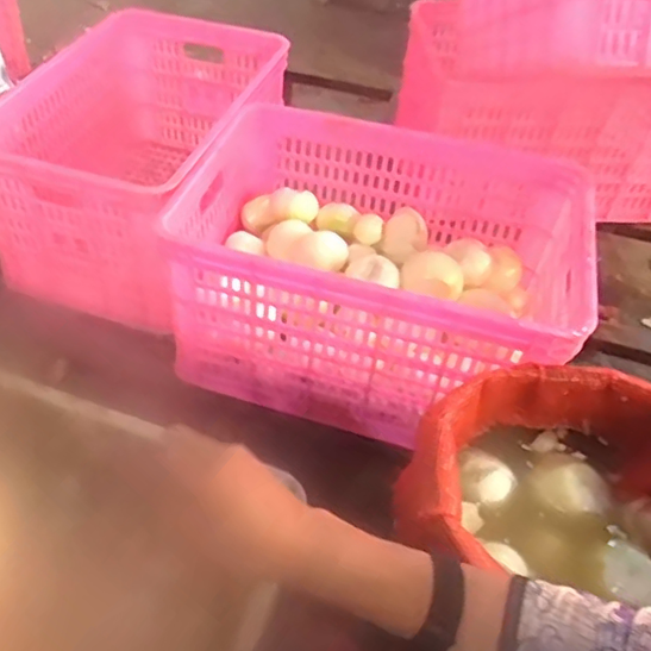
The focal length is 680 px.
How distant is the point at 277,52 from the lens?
113.8 cm

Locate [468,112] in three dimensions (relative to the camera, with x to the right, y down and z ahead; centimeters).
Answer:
(24.9, -37.8, 121.0)

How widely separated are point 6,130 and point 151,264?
1.038ft

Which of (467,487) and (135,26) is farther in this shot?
(135,26)

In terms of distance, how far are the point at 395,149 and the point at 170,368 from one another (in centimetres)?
47.0

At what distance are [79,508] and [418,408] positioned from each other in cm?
44.1

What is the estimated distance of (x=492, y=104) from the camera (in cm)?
117.2

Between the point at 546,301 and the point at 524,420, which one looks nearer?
the point at 524,420

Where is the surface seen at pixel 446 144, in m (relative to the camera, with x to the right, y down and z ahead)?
(0.171, -0.260, 0.979)

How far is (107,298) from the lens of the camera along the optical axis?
1.042 metres

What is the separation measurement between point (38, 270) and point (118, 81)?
0.441m

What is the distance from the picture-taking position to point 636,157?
1.302 metres

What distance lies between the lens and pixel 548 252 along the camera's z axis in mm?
1059

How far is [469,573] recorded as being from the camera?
0.483 metres

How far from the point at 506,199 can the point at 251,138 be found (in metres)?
0.385

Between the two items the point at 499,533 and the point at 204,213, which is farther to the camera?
the point at 204,213

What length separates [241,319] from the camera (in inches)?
34.18

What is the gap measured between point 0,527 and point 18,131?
1.990ft

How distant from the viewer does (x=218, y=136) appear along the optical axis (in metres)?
0.922

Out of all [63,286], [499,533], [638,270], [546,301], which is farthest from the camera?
[638,270]

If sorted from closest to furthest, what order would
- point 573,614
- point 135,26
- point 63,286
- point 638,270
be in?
1. point 573,614
2. point 63,286
3. point 135,26
4. point 638,270

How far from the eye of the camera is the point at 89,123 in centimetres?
117.3

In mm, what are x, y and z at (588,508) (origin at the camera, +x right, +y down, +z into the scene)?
(269, 188, 745)
